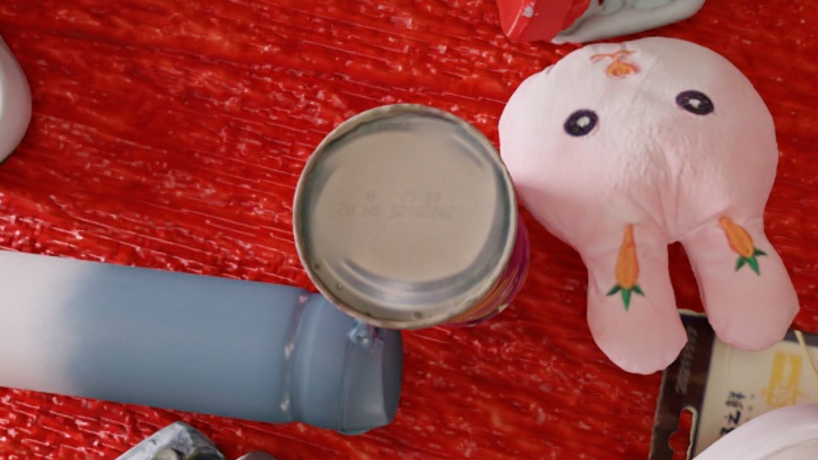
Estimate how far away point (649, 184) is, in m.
0.489
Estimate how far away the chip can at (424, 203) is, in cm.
46.6
